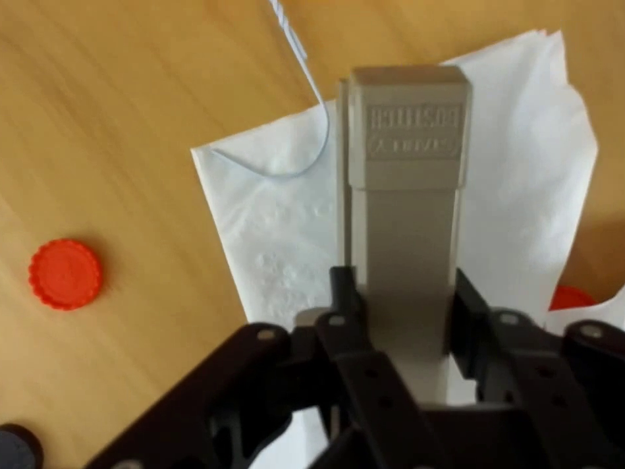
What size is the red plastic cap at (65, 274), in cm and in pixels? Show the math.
Real size: about 3.3 cm
Endpoints: (29, 274), (101, 274)
Size in the image = 101 - 29 = 72 px
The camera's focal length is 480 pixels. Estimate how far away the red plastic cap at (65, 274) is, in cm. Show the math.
Distance from the camera = focal length * real size / size in the image = 480 * 3.3 / 72 = 22.0 cm
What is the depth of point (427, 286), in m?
0.147
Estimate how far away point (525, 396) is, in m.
0.091
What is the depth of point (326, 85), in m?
0.214
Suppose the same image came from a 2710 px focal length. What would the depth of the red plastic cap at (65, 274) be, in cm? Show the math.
Distance from the camera = focal length * real size / size in the image = 2710 * 3.3 / 72 = 124.2 cm
